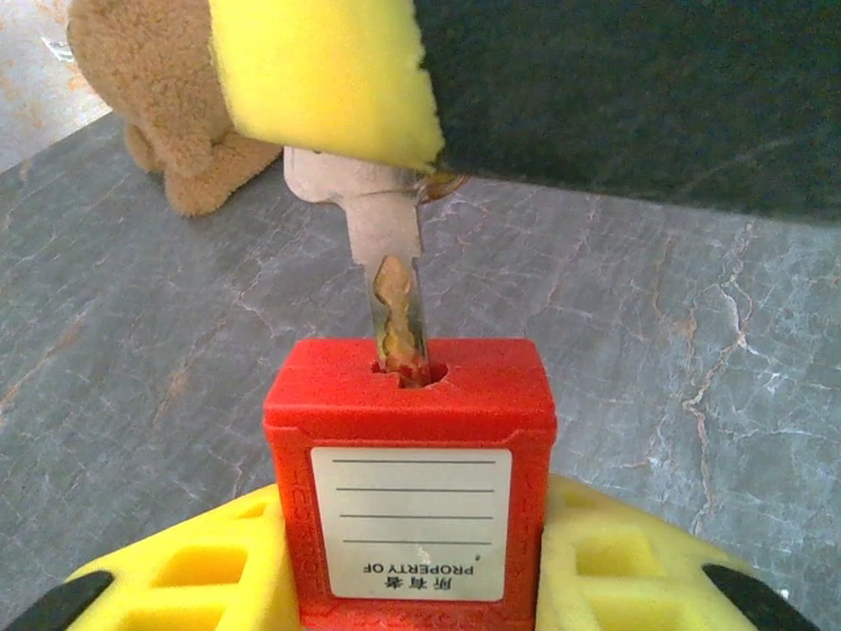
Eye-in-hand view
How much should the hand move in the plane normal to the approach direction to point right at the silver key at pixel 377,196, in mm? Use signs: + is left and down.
[6, -57]
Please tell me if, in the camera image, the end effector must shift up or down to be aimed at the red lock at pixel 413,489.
up
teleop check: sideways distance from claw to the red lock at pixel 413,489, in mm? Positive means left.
1
